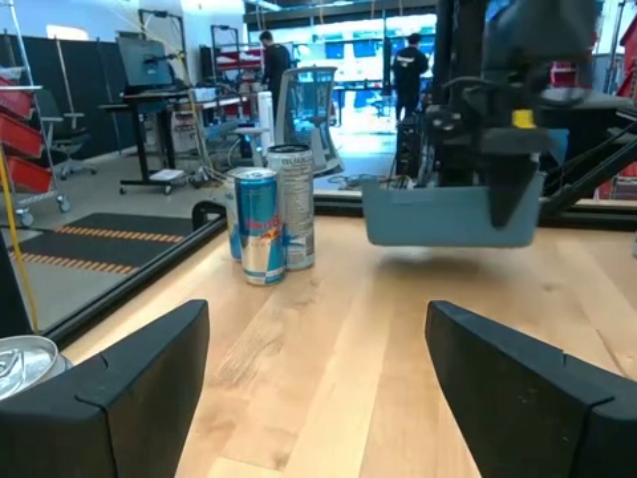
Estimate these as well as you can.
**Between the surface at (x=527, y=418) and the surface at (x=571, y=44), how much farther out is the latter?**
10.8 in.

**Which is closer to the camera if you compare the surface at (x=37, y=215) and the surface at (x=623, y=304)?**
The surface at (x=623, y=304).

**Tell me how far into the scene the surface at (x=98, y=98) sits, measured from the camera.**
173.0 in.

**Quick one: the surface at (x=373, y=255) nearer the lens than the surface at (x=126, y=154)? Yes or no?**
Yes.

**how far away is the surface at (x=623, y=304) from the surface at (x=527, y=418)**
20.4 in.

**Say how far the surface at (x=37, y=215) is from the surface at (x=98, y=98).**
60.6 in.

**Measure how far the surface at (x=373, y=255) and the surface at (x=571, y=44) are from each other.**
14.4 in.

